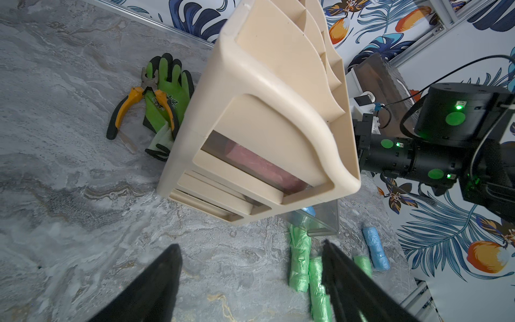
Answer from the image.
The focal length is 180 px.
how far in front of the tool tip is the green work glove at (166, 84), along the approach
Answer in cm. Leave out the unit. 33.4
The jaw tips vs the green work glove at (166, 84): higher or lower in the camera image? lower
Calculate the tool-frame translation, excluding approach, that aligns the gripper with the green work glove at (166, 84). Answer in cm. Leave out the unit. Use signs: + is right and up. [-18.1, 3.7]
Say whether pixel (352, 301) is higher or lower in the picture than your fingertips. lower
